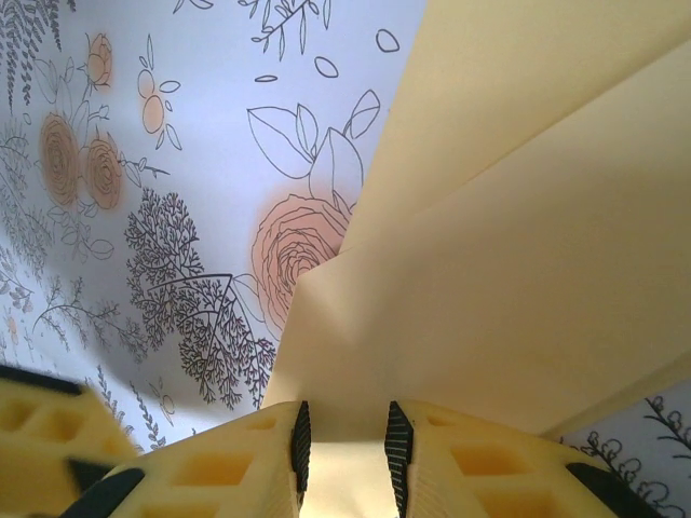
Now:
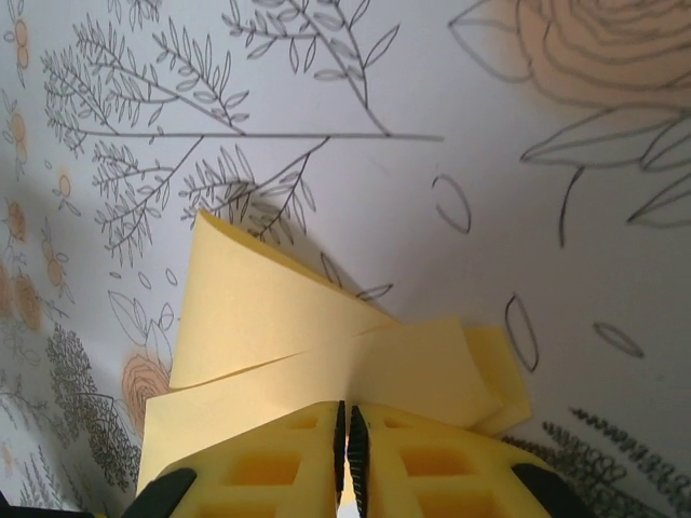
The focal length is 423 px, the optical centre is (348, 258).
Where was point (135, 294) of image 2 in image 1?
[302, 96]
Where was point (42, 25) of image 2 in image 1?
out of view
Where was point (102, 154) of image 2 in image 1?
out of view
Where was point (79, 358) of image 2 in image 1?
[178, 230]
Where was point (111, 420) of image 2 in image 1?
[223, 308]
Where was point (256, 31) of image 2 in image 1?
out of view
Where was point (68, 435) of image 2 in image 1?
[146, 344]
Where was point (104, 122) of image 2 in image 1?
out of view
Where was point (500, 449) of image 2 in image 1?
on the gripper
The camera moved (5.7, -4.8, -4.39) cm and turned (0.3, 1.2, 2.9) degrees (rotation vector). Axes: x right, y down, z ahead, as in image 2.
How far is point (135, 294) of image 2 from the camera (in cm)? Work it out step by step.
Match in image 1: (302, 96)
Lens distortion: small
Without the rotation = (302, 96) rotated by (-0.3, -1.2, -2.9) degrees = (285, 101)
Parallax in y = 101 - 294 = -193 px
Pixels from centre = 101 - 258 = -157 px
Depth = (focal length · move down - pixels from centre · move ahead) / parallax = (423 · (-4.8) - (-157) · (-4.39)) / (-193) = (-2030.4 - 689.23) / (-193) = -2719.63 / (-193) = 14.1 cm
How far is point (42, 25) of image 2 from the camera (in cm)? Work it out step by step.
Match in image 1: out of view, so can't triangulate
Depth ≈ 14.5 cm
